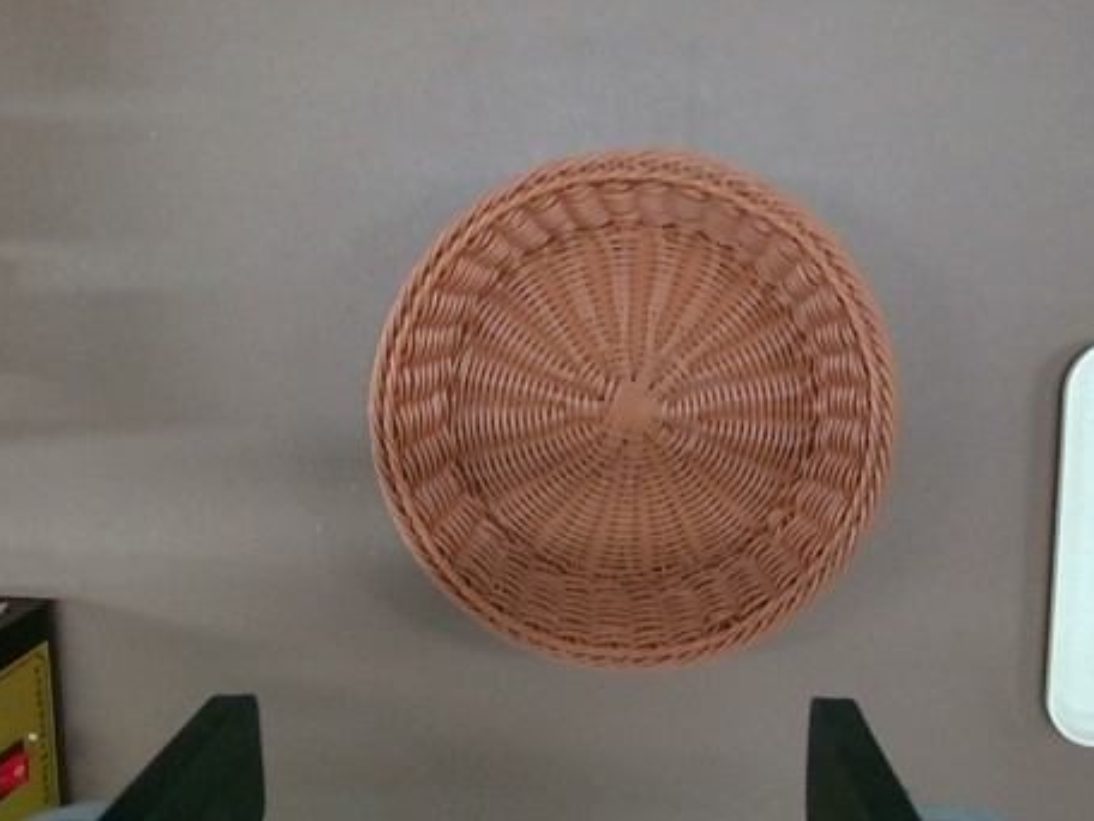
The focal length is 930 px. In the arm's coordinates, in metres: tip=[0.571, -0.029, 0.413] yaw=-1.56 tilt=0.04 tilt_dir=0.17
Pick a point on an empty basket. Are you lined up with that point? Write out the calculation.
Empty basket: pixel (632, 406)
Spot straight below the gripper: (591, 414)
Gap right in the image ≈ 0.024 m
Gap up in the image ≈ 0.005 m
Image right, in the arm's axes = (cos(yaw), sin(yaw)) = (cos(-1.56), sin(-1.56)) = (0.011, -1.000)
Image up, in the arm's axes = (-sin(yaw), cos(yaw)) = (1.000, 0.011)
Move = gap right × image right + gap up × image up = 0.024 × (0.011, -1.000) + 0.005 × (1.000, 0.011) = (0.005, -0.024) m
Goal = tip + move = (0.571, -0.029) + (0.005, -0.024) = (0.576, -0.053) m
Distance to move = √(0.005² + (-0.024)²) = 0.025 m
Lined up (within 0.02 m)? 0.025 ≥ 0.02, so no
